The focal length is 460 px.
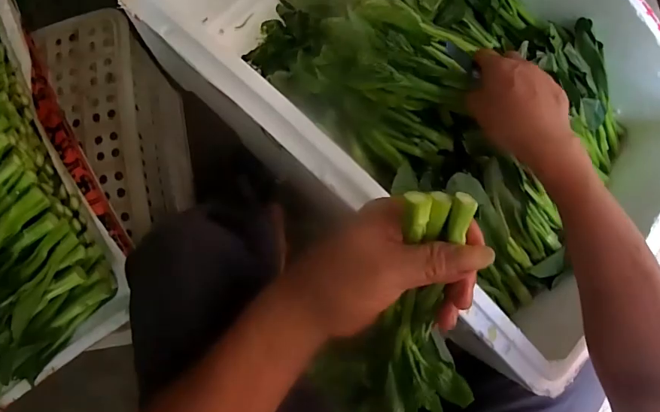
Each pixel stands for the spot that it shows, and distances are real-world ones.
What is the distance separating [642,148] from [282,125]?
1.781ft

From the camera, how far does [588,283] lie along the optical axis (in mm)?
334

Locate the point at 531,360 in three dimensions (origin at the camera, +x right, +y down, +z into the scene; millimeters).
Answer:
(186, 140, 379)

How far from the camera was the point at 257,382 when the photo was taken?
0.299 m

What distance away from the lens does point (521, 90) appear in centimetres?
36.6

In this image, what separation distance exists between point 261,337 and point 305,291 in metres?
0.045

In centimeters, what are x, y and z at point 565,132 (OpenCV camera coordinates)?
(19.7, -6.6, 35.1)

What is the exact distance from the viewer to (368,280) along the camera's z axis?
0.885ft

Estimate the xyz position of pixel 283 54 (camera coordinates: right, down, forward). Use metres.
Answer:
(-0.056, -0.183, 0.535)

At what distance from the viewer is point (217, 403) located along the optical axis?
11.48 inches

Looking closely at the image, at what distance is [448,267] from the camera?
0.881 feet

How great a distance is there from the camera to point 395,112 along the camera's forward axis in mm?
517

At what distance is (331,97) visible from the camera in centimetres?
47.4

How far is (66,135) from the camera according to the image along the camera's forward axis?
420 mm
